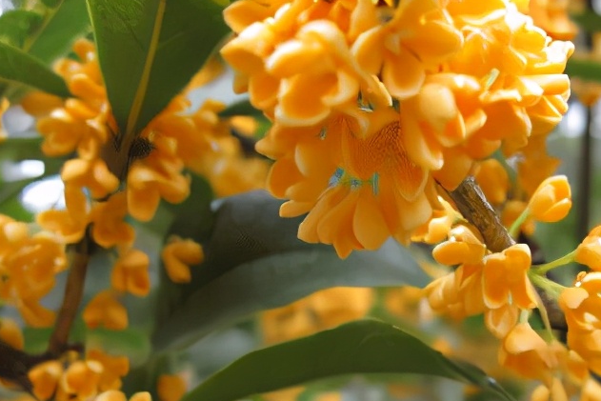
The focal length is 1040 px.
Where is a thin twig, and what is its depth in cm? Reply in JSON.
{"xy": [70, 298], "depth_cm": 18.8}
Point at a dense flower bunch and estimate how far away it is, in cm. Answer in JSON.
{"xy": [382, 75], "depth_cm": 13.7}
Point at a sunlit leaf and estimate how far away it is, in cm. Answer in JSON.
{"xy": [320, 363], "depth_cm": 18.2}
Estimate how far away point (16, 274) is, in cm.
18.5
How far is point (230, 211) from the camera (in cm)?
20.3
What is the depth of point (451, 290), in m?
0.156
